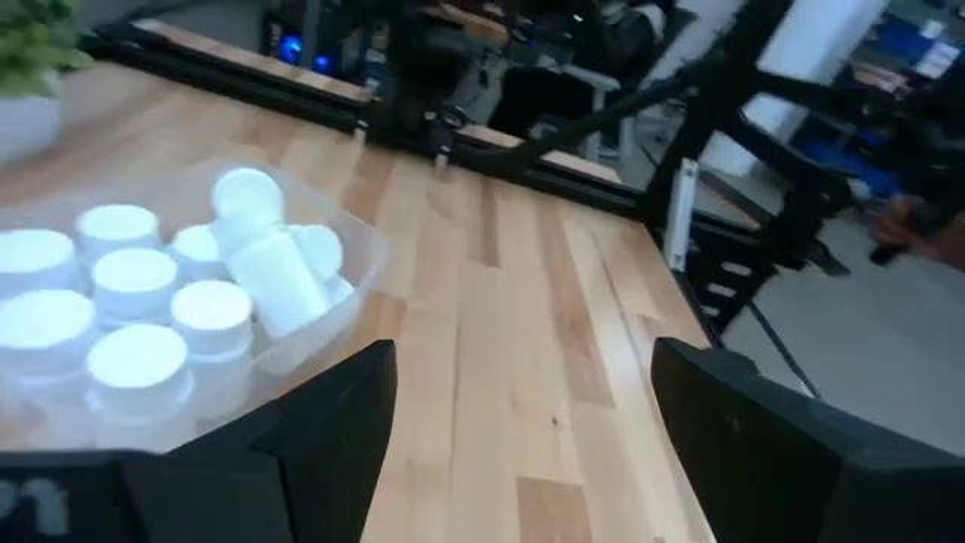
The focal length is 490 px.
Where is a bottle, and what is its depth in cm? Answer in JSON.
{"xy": [263, 257], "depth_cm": 25.8}
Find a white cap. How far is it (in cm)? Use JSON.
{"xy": [136, 273], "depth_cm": 23.9}
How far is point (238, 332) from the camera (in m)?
0.240
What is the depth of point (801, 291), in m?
3.033
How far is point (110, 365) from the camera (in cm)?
19.9
